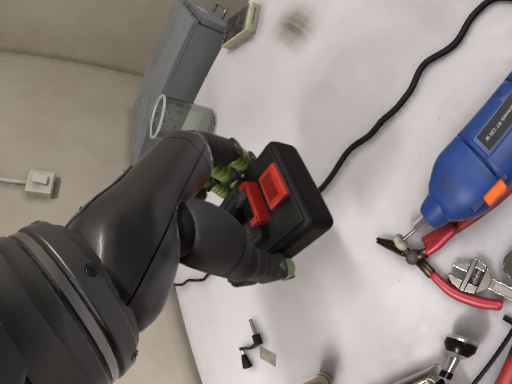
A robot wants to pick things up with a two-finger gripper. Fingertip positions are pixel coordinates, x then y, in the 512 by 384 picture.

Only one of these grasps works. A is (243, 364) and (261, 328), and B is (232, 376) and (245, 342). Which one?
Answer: A

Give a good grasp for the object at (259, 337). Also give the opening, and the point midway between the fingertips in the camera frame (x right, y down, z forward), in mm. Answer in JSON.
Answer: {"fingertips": [[247, 314], [255, 371]], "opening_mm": 89, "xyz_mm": [-6, 215, 332]}

